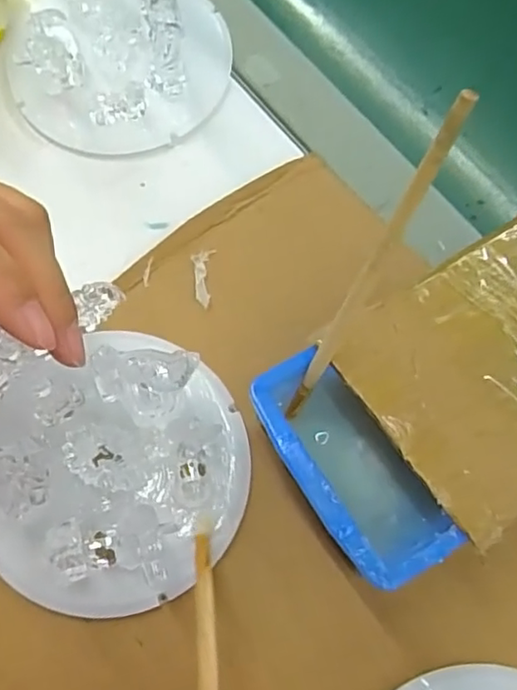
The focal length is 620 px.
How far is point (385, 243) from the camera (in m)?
0.215
